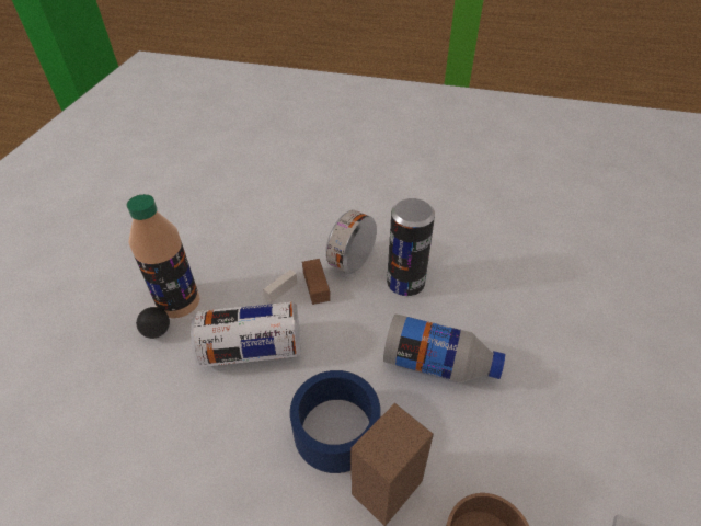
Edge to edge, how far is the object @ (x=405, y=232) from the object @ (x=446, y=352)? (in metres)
0.061

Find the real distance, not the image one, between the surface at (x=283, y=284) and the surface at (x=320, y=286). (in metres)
0.052

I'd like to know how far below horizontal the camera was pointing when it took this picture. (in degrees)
46

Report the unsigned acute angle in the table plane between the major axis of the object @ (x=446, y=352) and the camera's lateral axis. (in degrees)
18

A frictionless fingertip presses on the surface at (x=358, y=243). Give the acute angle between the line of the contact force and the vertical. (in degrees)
89

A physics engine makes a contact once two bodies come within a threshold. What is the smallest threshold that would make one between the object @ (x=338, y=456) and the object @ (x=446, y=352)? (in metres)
0.046

